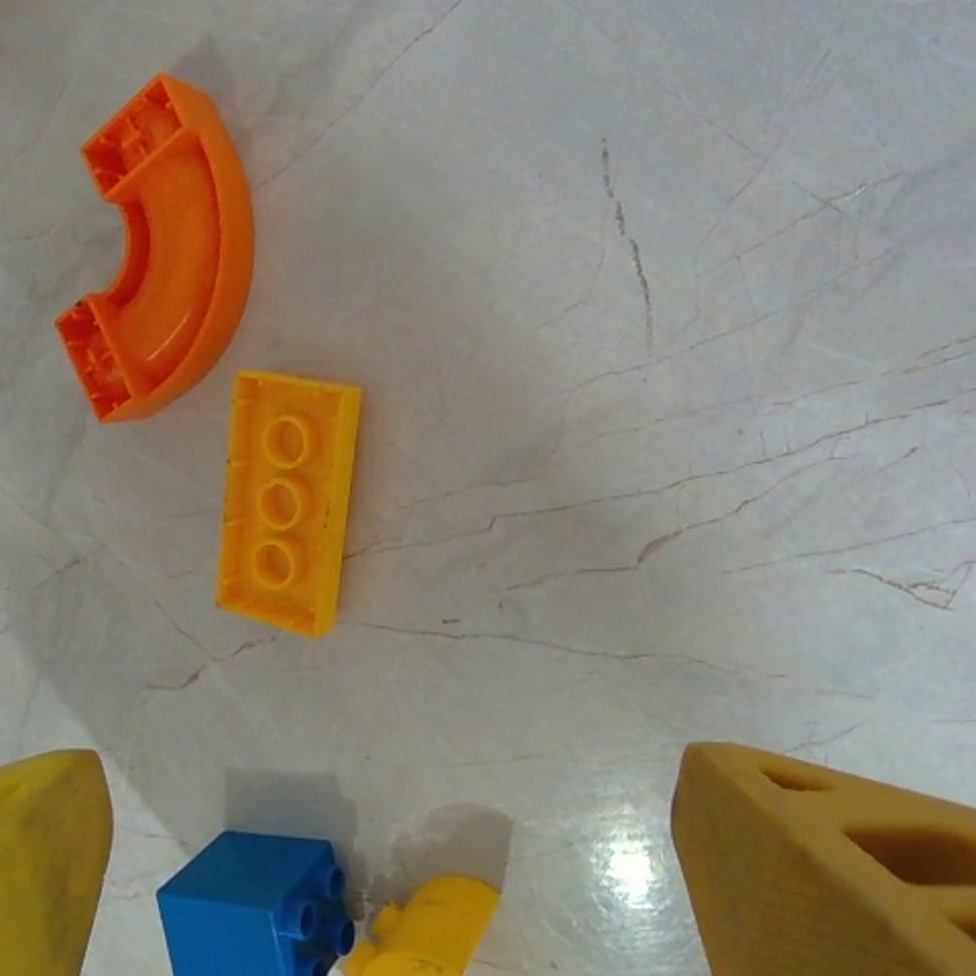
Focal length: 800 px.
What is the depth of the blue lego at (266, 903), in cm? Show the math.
True size ~ 5.0 cm
Edges: (159, 903), (342, 903)
Apparent size = 342 - 159 = 183 px
Depth = focal length * true size / apparent size = 800 * 5.0 / 183 = 21.9 cm
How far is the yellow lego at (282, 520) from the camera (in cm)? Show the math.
True size ~ 6.3 cm
Edges: (270, 623), (299, 378)
Apparent size = sqrt((299 - 270)**2 + (623 - 378)**2) = 247 px
Depth = focal length * true size / apparent size = 800 * 6.3 / 247 = 20.4 cm
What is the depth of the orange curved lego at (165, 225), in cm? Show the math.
True size ~ 8.5 cm
Edges: (136, 418), (186, 86)
Apparent size = sqrt((186 - 136)**2 + (418 - 86)**2) = 336 px
Depth = focal length * true size / apparent size = 800 * 8.5 / 336 = 20.2 cm
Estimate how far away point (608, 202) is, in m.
0.17
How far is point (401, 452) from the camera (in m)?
0.20
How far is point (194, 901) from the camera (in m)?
0.21
